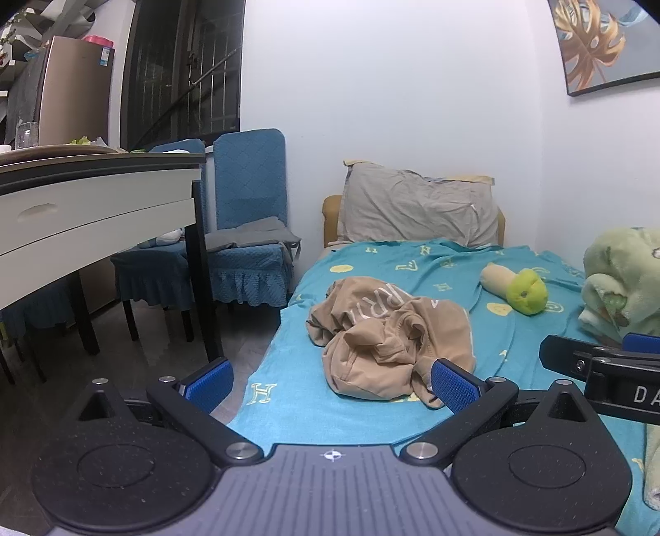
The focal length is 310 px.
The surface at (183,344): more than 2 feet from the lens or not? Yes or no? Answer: yes
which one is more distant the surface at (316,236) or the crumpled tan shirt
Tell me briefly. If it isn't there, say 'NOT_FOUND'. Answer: The surface at (316,236), I'd say.
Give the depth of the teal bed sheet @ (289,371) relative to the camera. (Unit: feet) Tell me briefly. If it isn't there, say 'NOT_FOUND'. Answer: Its depth is about 1.6 feet.
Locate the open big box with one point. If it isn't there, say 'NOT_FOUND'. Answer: NOT_FOUND
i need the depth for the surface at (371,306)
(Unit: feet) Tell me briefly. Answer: Depth: 1.7 feet.
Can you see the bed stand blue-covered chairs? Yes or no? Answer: yes
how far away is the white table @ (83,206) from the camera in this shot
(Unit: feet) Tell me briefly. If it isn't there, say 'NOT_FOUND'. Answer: Around 1.3 feet.
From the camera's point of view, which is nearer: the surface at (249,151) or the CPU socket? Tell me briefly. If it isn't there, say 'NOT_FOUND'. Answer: NOT_FOUND
